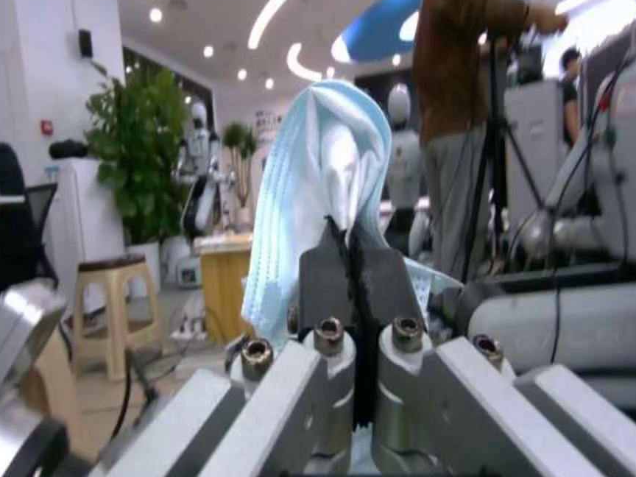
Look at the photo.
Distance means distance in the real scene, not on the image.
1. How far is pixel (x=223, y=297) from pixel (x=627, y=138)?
1.59 meters
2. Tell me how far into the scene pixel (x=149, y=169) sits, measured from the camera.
2.70 meters
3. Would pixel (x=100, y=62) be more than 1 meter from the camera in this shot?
Yes
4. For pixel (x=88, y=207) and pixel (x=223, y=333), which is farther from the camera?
Pixel (x=88, y=207)
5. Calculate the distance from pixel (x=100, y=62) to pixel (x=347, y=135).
3.48 meters
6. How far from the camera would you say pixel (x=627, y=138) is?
0.82 meters
